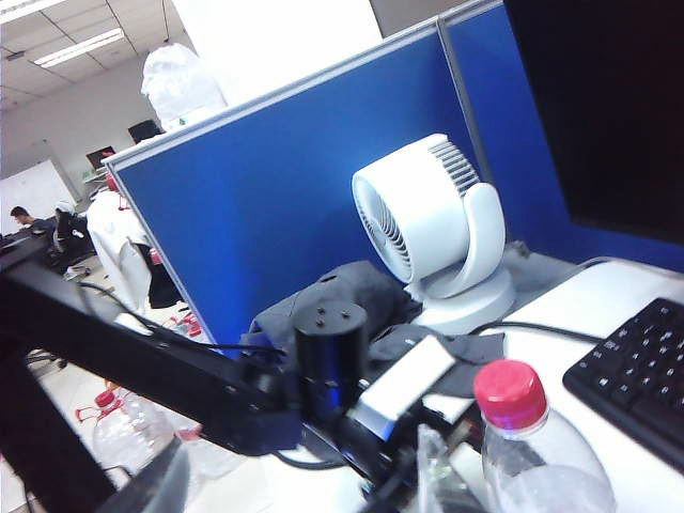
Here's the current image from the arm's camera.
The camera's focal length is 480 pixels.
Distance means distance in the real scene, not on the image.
* **est. distance the spot at pixel column 453, row 117 to the spot at pixel column 65, row 26:** 157.2 inches
* **distance camera to the spot at pixel column 138, row 62:** 167.9 inches
* **distance from the spot at pixel column 359, row 367 to the spot at pixel column 355, row 216:** 20.0 inches
* **measured depth of the spot at pixel column 65, row 26:** 146.9 inches
* **3D distance between the spot at pixel column 138, row 62 and the spot at pixel column 640, row 48:** 183.3 inches
